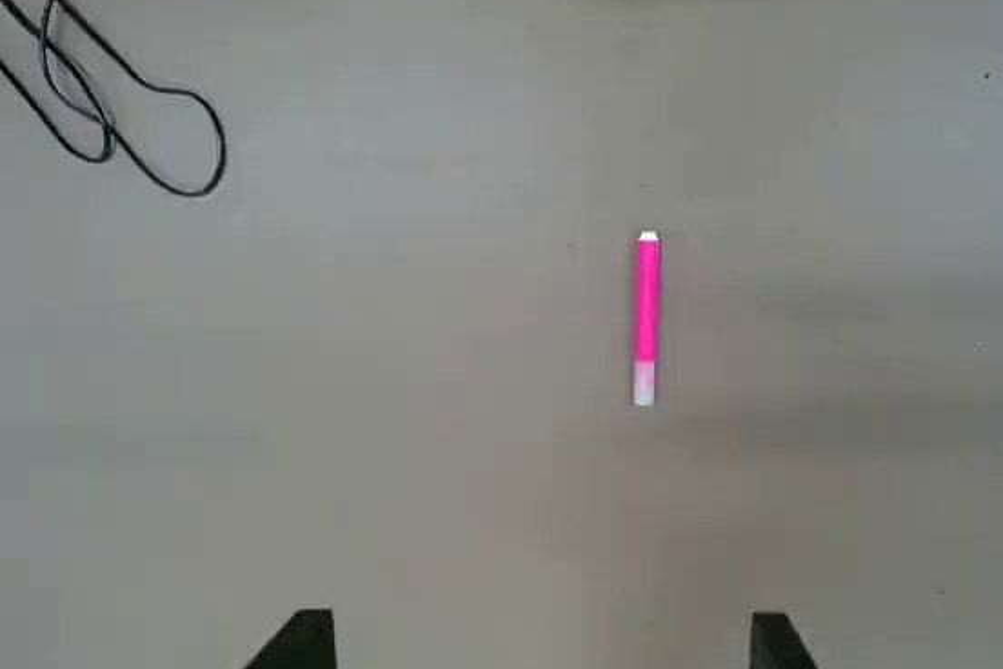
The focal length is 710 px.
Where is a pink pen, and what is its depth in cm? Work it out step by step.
Pixel: (645, 315)
Endpoints: (643, 406), (650, 232)
Size in pixels = √((650 - 643)² + (406 - 232)²) = 174 px
Actual size ≈ 13.5 cm
Distance = focal length × actual size / size in pixels = 710 × 13.5 / 174 = 55.1 cm
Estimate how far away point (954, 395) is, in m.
0.555
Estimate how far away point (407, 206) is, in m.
0.538
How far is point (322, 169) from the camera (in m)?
0.535
